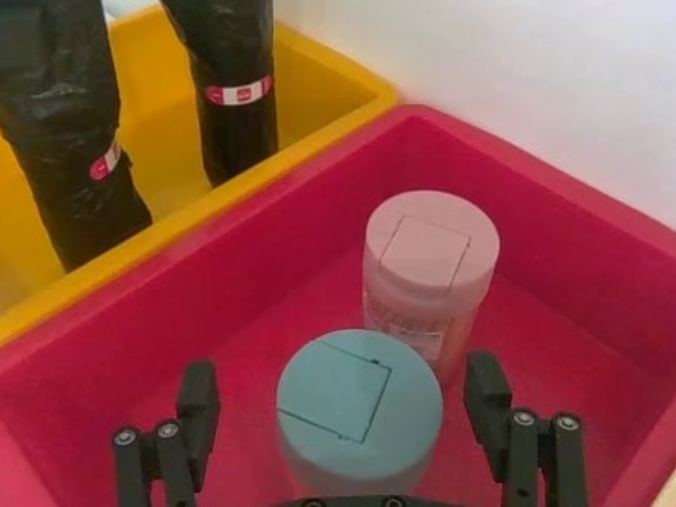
[request] What's the distance to pixel (x=387, y=349) from the camera position?
a: 0.185 m
b: 0.321 m
c: 0.555 m
d: 0.107 m
[reply] a
[request] depth check: pixel (x=519, y=245) vs the blue-lidded jar at (x=359, y=450), which is farther
a: pixel (x=519, y=245)
b: the blue-lidded jar at (x=359, y=450)
[reply] a
[request] how far apart pixel (x=474, y=405) and the pink-lidded jar at (x=429, y=258)
a: 0.201 m
b: 0.063 m
c: 0.113 m
d: 0.359 m
[reply] b
[request] How far does pixel (x=519, y=245) sit from the blue-lidded jar at (x=359, y=450)?
a: 0.542 m
b: 0.160 m
c: 0.295 m
d: 0.087 m
[reply] b
[request] What is the direct line distance between pixel (x=311, y=91) and pixel (x=387, y=349)?
a: 0.305 m
b: 0.205 m
[reply] b
[request] the depth at the pink-lidded jar at (x=429, y=258)?
a: 0.683 m
b: 0.382 m
c: 0.214 m
d: 1.220 m
[reply] c
[request] Do you think pixel (x=88, y=486) or pixel (x=658, y=467) is closer to the camera?
a: pixel (x=88, y=486)
b: pixel (x=658, y=467)
[reply] b
